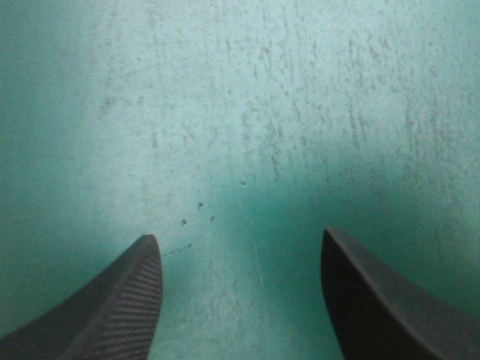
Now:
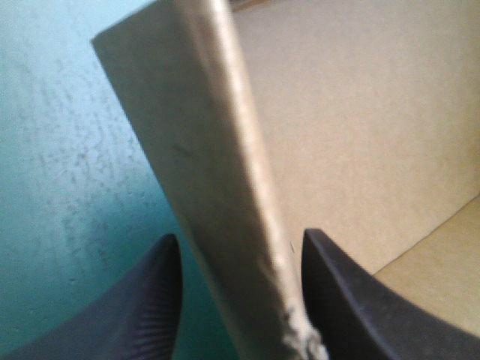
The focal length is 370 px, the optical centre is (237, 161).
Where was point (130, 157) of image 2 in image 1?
[311, 64]
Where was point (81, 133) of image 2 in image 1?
[266, 27]
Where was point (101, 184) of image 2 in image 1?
[282, 85]
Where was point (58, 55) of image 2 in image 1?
out of view
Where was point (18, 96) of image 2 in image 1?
out of view
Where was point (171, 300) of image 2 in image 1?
on the gripper
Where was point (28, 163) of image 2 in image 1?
[215, 45]
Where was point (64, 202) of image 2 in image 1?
[246, 96]
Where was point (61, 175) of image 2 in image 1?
[245, 66]
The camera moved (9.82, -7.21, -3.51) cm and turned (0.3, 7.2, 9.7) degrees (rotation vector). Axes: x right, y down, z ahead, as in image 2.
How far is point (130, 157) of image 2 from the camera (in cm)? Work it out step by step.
Same point in image 1: (311, 64)
Lens distortion: small
With the camera's turn undone = (311, 64) rotated by (-0.3, -7.2, -9.7) degrees = (247, 60)
Parallax in x = 247 - 130 = 117 px
Pixels from centre = 247 - 237 = 10 px
Depth = (focal length * move right - pixels from centre * move ahead) / parallax = (370 * 9.82 - 10 * (-3.51)) / 117 = (3633.4 - (-35.1)) / 117 = 3668.5 / 117 = 31.4 cm
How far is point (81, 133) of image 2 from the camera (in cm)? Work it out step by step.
Same point in image 1: (266, 27)
Lens distortion: small
With the camera's turn undone = (266, 27) rotated by (-0.3, -7.2, -9.7) degrees = (197, 30)
Parallax in x = 197 - 81 = 116 px
Pixels from centre = 197 - 237 = -40 px
Depth = (focal length * move right - pixels from centre * move ahead) / parallax = (370 * 9.82 - (-40) * (-3.51)) / 116 = (3633.4 - 140.4) / 116 = 3493 / 116 = 30.1 cm
